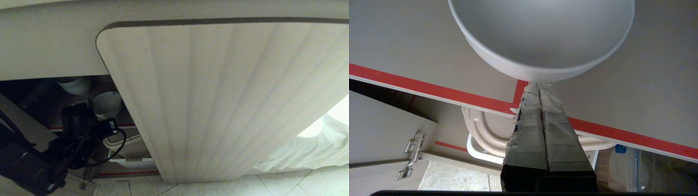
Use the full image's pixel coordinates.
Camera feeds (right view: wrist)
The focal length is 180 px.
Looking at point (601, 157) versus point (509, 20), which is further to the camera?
point (601, 157)

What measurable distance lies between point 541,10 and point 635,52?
0.347 ft

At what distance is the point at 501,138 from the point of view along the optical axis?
9.32 inches

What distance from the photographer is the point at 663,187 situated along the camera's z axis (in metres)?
0.35

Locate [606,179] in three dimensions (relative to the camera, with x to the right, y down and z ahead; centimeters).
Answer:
(20.7, 20.0, 44.4)

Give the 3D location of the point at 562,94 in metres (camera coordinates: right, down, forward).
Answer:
(0.034, -0.005, 0.158)

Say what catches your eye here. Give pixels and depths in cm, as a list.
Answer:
- white perforated basket (477, 149): 34.1 cm

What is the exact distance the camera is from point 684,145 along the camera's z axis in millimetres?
157

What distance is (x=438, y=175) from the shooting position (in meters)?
0.57

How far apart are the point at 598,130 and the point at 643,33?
0.382 ft

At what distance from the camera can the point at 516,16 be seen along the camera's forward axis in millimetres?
147

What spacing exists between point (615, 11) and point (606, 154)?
0.41m

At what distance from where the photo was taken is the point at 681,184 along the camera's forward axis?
1.177 ft

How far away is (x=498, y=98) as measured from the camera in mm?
150

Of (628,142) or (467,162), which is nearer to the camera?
(628,142)

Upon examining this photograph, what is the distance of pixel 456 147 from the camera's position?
0.53m

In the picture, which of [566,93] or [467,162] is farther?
[467,162]

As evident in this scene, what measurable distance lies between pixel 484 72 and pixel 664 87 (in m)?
0.17
